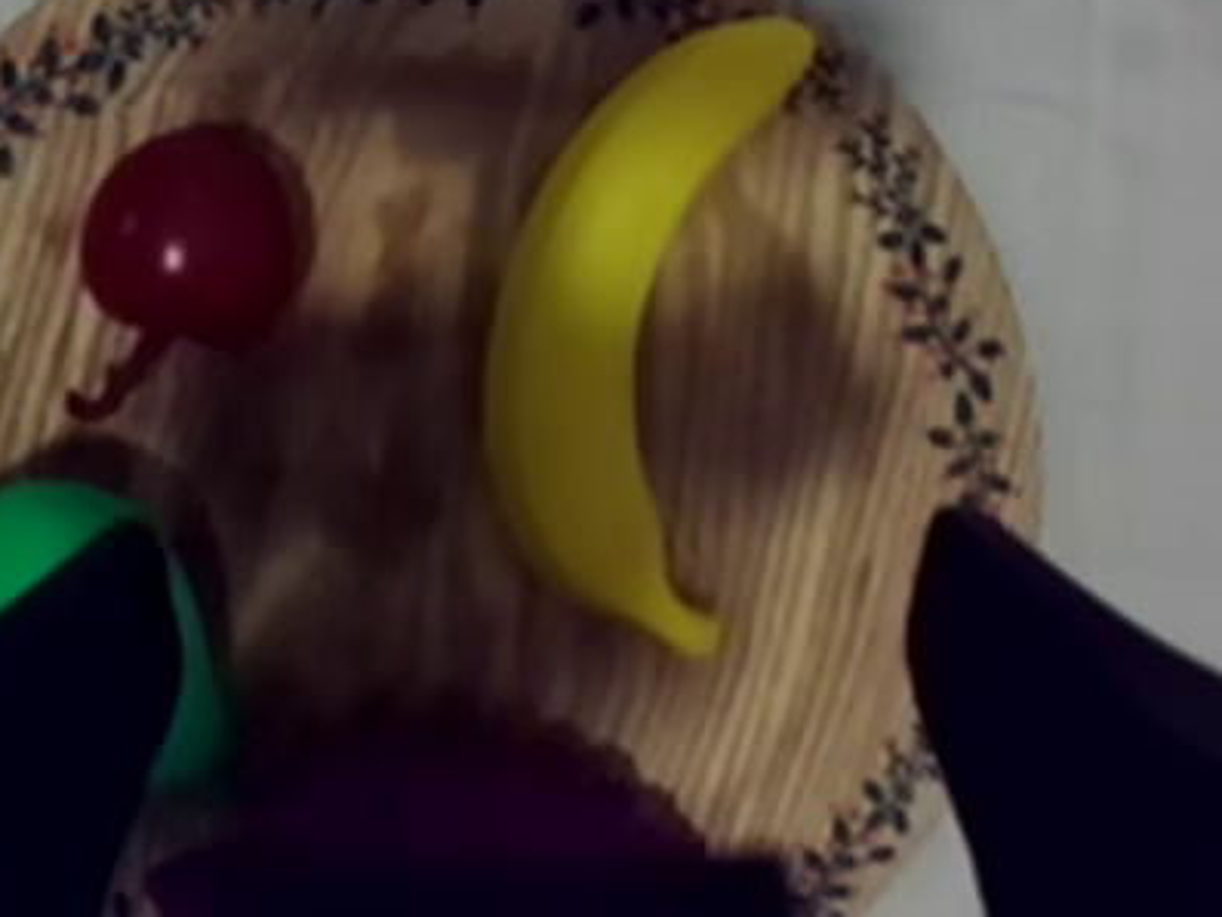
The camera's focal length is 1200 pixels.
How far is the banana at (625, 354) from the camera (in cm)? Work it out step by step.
Physical size ≈ 12.3 cm
Edges: (586, 601), (675, 45)
Size in the image = sqrt((675 - 586)^2 + (601 - 45)^2) = 563 px
Depth = focal length * physical size / size in the image = 1200 * 12.3 / 563 = 26.2 cm
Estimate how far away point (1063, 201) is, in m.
0.30
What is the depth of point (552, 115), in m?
0.28
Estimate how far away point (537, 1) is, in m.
0.27
